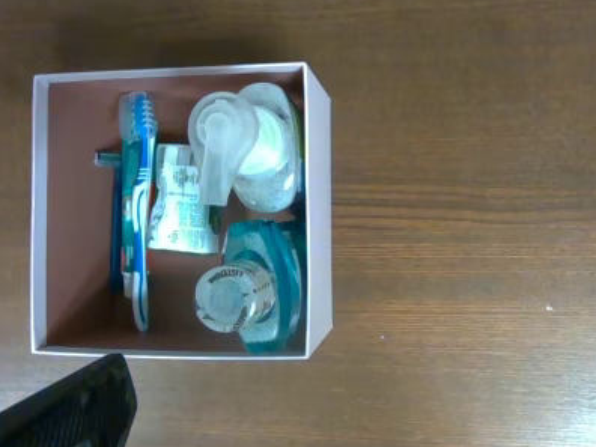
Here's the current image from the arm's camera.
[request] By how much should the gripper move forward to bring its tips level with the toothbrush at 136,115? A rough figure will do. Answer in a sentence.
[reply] To be level with the toothbrush at 136,115, the gripper must still advance 30 centimeters.
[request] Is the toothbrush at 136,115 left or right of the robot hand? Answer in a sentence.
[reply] The lateral correction needed for the toothbrush at 136,115 is to the left.
